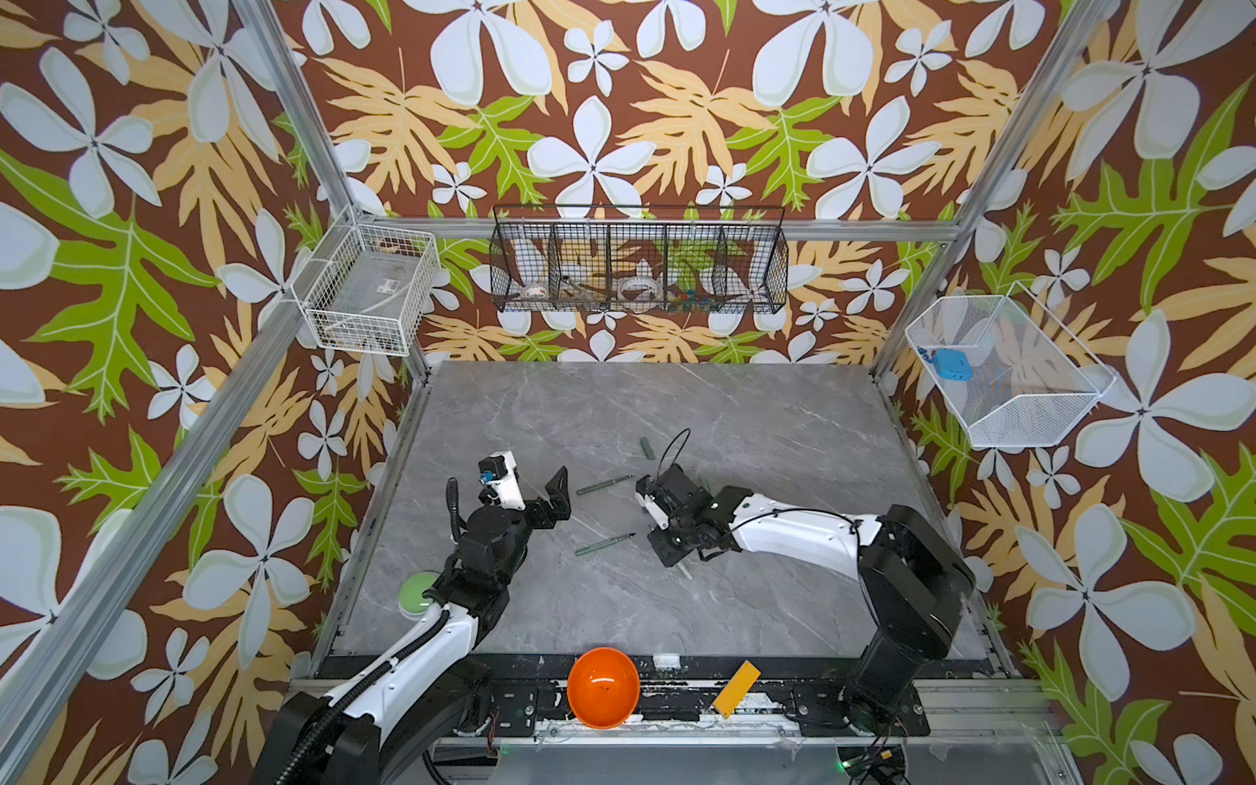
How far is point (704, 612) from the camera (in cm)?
85.8
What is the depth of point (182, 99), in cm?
59.7
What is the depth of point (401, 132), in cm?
82.9
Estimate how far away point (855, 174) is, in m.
0.887
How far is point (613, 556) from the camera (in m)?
0.923
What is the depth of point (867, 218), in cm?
94.4
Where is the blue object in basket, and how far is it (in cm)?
(951, 362), 87.2 cm
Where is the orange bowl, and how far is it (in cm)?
(603, 685), 77.2 cm
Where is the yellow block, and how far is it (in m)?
(744, 681), 0.774 m
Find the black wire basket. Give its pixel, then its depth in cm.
(554, 260), 98.5 cm
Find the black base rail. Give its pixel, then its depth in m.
(527, 696), 0.765 m
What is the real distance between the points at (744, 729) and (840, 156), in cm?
97.9
